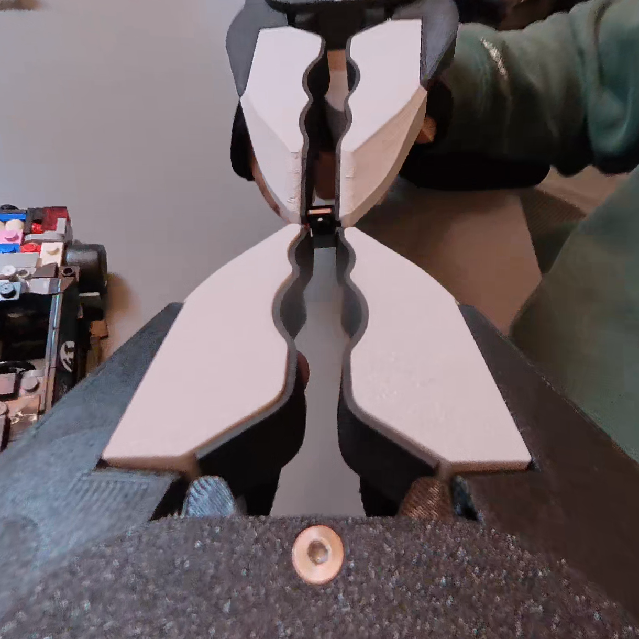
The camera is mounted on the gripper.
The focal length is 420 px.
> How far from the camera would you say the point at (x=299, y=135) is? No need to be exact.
5 inches
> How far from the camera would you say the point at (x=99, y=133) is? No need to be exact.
10 inches
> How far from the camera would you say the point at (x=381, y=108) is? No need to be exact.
5 inches
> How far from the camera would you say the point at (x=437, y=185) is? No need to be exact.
13 inches
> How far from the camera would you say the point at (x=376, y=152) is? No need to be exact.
5 inches
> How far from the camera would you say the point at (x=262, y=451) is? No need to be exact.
3 inches
